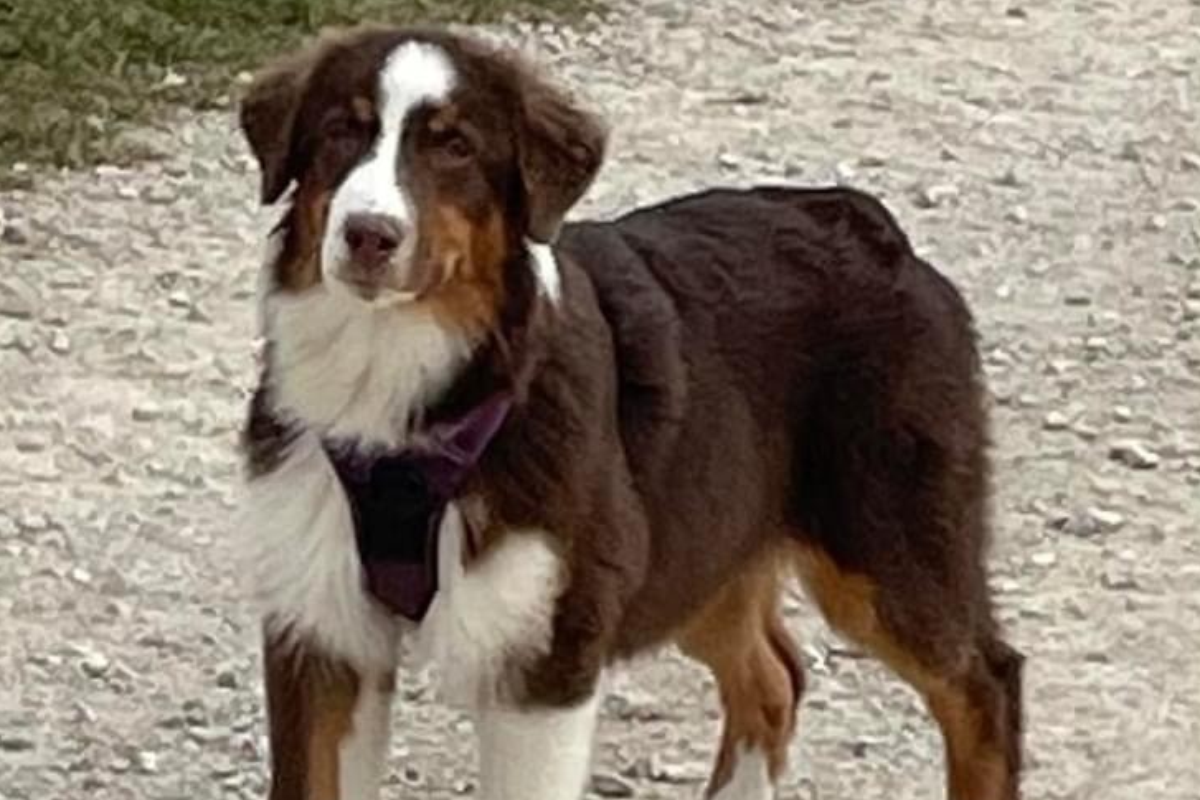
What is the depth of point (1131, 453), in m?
8.289
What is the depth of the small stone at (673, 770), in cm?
668.0
